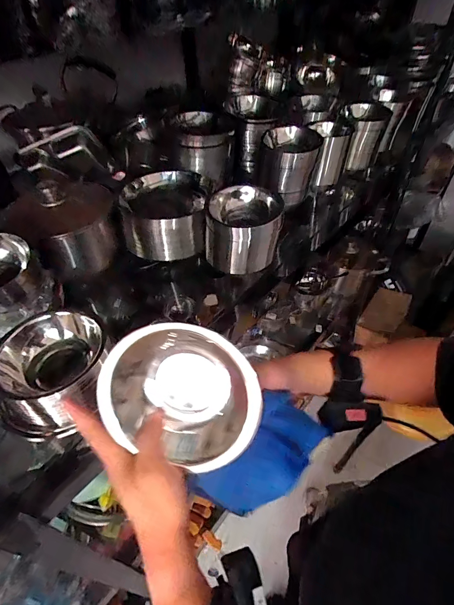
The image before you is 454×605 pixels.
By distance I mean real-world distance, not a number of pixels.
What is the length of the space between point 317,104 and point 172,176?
23.89 inches

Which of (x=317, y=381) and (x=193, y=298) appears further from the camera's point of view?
(x=193, y=298)

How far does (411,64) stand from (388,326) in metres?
1.059

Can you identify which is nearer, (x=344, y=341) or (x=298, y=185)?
(x=298, y=185)

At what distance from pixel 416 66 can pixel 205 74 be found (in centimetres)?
69.5

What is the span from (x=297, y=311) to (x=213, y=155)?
646 mm

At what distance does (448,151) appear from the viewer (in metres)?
1.555

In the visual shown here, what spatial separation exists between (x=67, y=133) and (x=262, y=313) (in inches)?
27.86

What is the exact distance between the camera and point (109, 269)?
41.92 inches

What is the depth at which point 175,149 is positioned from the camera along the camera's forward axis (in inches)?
28.39

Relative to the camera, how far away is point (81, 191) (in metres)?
0.691

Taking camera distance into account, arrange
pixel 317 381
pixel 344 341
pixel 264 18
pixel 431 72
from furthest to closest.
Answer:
pixel 344 341 > pixel 431 72 > pixel 264 18 > pixel 317 381

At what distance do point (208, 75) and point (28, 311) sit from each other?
1.003 metres

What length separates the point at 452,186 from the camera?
1.930 metres

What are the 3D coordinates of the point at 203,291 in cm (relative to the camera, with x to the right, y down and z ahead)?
(-7.7, -3.5, 109.8)

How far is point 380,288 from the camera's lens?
1.647 metres

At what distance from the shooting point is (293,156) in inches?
26.63

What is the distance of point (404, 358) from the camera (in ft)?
1.360

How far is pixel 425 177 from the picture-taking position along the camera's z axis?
159.0cm

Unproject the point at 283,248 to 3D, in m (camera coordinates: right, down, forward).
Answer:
(0.207, -0.197, 1.209)

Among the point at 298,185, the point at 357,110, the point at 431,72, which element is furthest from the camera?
the point at 431,72

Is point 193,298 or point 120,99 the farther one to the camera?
point 120,99

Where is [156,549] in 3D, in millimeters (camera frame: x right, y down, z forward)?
(-57, 198, 264)
